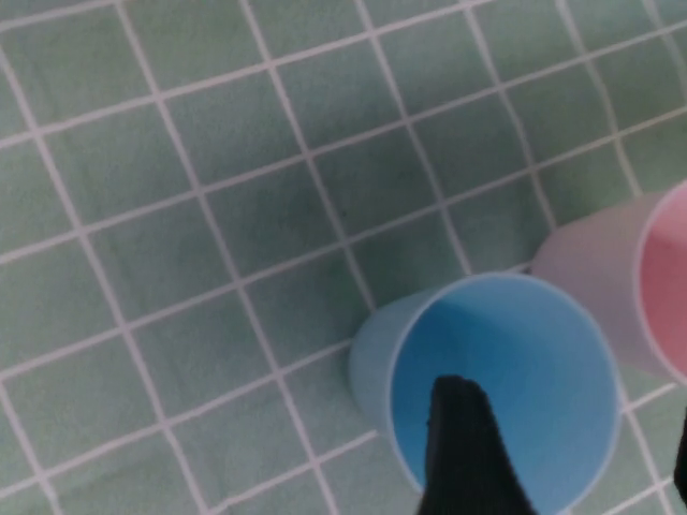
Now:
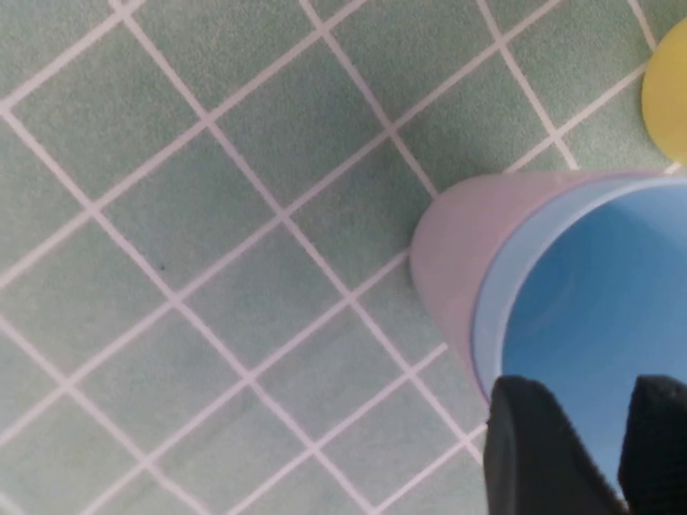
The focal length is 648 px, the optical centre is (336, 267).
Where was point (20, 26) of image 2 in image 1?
out of view
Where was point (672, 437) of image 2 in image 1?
on the gripper
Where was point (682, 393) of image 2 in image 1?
on the gripper
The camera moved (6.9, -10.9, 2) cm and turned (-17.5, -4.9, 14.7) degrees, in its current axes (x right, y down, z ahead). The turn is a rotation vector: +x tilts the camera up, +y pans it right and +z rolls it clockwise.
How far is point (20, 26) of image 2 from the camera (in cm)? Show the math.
Match in image 1: out of view, so can't triangulate
Depth by eye: about 21.6 cm
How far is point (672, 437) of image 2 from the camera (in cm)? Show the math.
Match in image 1: it moves with the camera, so can't triangulate
Depth by eye: about 10.5 cm
